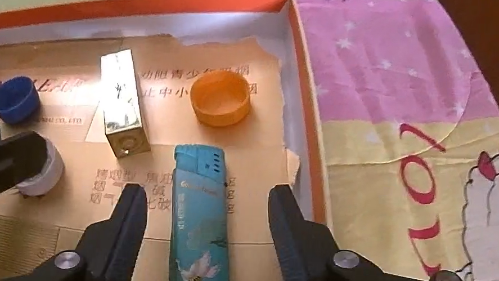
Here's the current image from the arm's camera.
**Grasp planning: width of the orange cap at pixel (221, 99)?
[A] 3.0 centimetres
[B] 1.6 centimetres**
A

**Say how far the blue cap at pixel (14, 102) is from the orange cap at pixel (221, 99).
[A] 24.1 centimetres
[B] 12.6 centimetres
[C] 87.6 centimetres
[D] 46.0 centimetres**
B

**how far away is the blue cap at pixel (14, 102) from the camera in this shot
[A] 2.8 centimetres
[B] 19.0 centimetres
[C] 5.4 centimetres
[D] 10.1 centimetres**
B

